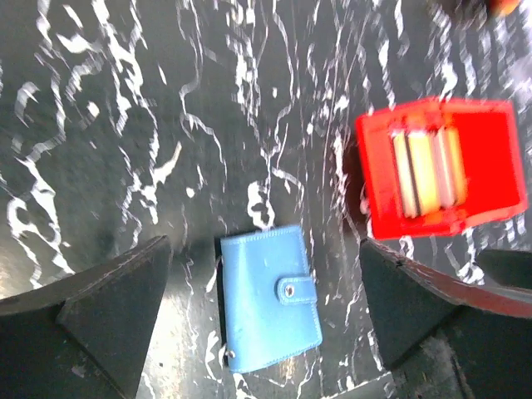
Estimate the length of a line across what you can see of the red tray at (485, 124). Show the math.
Physical size ≈ 12.3 cm
Edge pixels: (431, 98), (452, 235)
Apparent size = sqrt((452 - 431)^2 + (235 - 98)^2) = 139 px
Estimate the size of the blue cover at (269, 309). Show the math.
Physical size ≈ 10.2 cm
Edge pixels: (259, 233), (276, 361)
Apparent size = sqrt((276 - 259)^2 + (361 - 233)^2) = 129 px
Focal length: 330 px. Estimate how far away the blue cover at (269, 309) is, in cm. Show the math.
Depth = focal length * physical size / apparent size = 330 * 10.2 / 129 = 26.1 cm
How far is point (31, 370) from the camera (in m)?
0.064
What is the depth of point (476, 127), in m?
0.375
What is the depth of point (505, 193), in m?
0.356
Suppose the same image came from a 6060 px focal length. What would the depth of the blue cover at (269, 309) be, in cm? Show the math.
Depth = focal length * physical size / apparent size = 6060 * 10.2 / 129 = 479.2 cm
